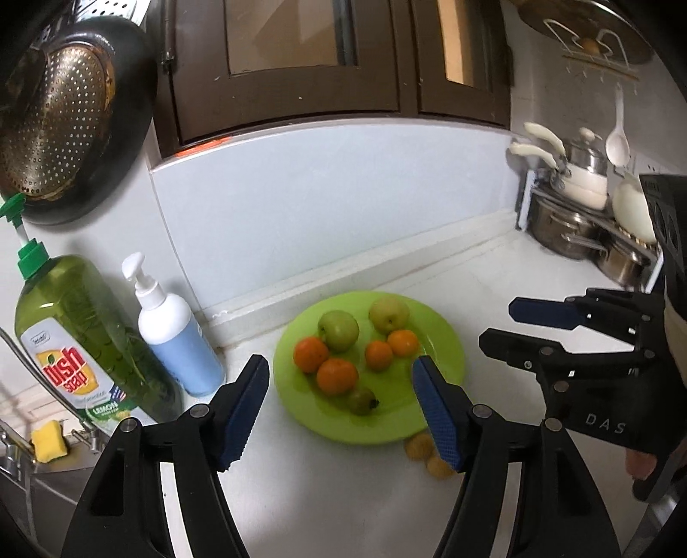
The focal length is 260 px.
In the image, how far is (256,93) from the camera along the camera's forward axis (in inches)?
10.08

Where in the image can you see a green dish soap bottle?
[82,344]

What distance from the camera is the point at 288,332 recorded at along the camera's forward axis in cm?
32.7

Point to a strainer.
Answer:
[65,129]

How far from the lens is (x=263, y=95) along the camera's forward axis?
0.860ft

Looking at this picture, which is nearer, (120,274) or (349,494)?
(349,494)

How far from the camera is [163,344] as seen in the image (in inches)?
7.93

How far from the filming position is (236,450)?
7.0cm

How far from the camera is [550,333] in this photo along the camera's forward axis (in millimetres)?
300

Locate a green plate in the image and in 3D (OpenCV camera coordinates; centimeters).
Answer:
(442, 356), at (12.0, 7.7, 28.5)

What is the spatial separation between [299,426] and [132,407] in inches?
6.85

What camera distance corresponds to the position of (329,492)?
188mm

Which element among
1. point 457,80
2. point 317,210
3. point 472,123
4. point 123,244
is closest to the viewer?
point 123,244

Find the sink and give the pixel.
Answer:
[26,464]

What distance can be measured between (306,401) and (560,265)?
22.98 inches

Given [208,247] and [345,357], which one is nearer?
[208,247]

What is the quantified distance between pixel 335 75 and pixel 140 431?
1.391ft

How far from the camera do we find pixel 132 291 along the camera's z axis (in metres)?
0.244

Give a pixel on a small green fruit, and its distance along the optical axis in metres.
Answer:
[362,399], 0.235 metres

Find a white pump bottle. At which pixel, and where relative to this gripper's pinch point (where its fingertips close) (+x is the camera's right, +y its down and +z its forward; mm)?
(176, 335), offset (-150, 6, 77)

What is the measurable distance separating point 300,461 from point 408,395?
13.2 cm

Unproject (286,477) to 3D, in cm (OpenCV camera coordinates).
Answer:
(-5.1, 17.6, 20.1)

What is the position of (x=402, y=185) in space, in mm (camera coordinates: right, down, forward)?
(93, -157, 361)
